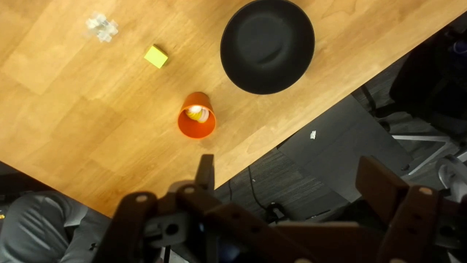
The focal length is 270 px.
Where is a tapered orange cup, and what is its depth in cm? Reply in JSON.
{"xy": [197, 130], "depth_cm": 56.0}
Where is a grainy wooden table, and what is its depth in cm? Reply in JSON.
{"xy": [91, 91], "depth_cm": 55.7}
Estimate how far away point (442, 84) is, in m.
1.171
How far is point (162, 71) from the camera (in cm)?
54.7
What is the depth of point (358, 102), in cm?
92.7
